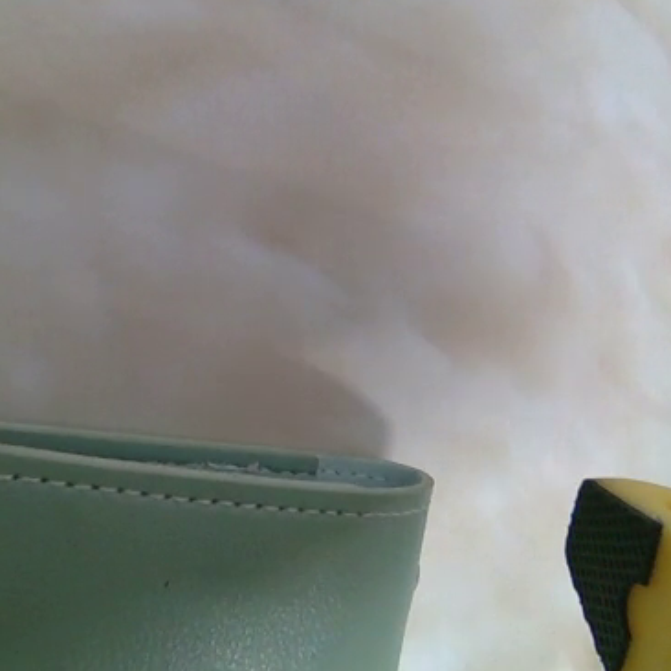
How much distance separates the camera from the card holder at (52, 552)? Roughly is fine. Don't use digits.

eight centimetres

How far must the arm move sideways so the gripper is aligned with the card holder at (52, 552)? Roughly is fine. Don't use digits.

two centimetres left

